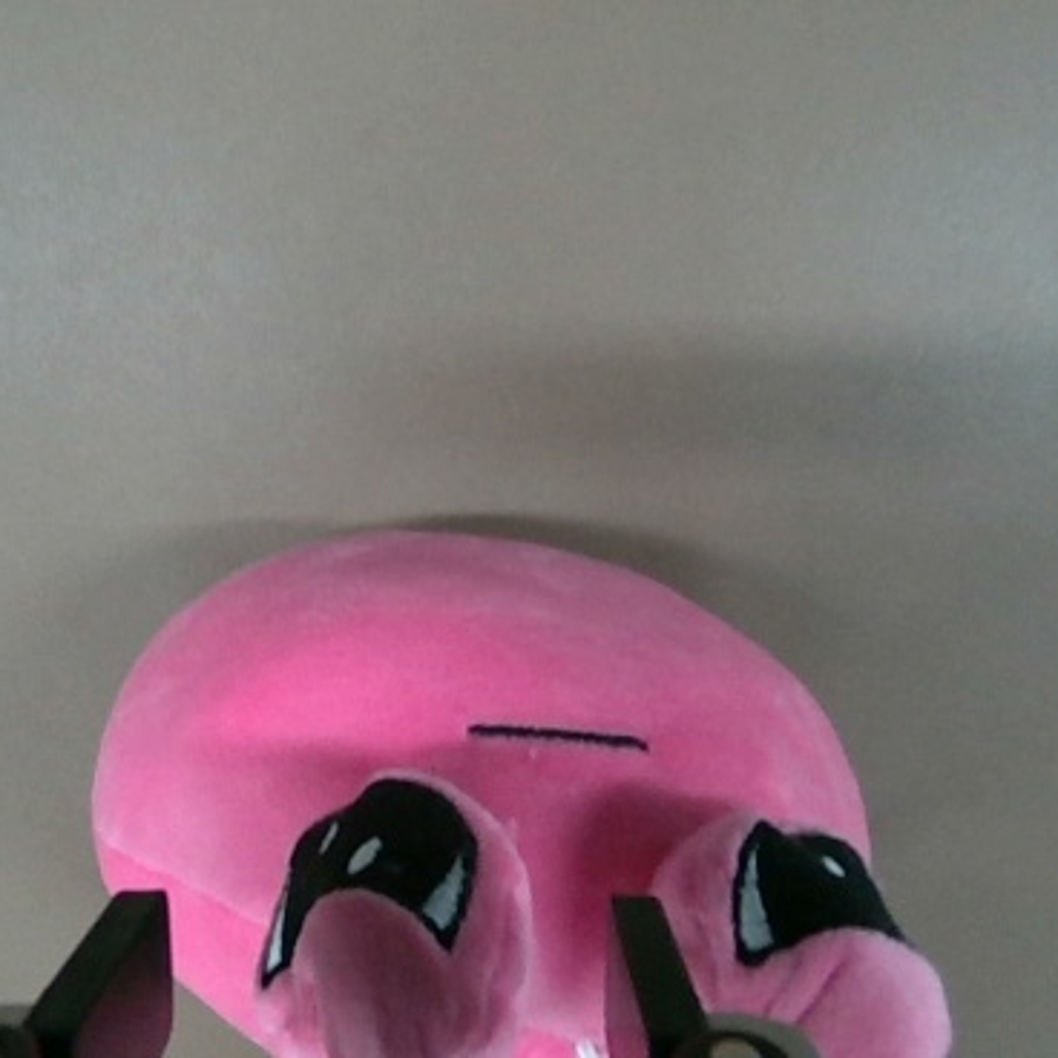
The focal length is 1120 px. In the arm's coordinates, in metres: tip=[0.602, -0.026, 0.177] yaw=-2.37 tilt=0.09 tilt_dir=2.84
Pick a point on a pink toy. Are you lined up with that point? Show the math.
Pink toy: at (418, 861)
Spot straight below the gripper: (384, 985)
Error right in the image: about 0.005 m
Error up in the image: about 0.014 m
Image right, in the arm's axes = (cos(yaw), sin(yaw)) = (cos(-2.37), sin(-2.37)) = (-0.717, -0.697)
Image up, in the arm's axes = (-sin(yaw), cos(yaw)) = (0.697, -0.717)
Move = error right * image right + error up * image up = 0.005 * (-0.717, -0.697) + 0.014 * (0.697, -0.717) = (0.006, -0.014) m
Goal = tip + move = (0.602, -0.026) + (0.006, -0.014) = (0.608, -0.040) m
Distance to move = sqrt(0.006^2 + (-0.014)^2) = 0.015 m
Lined up (within 0.02 m)? 0.015 < 0.02, so yes
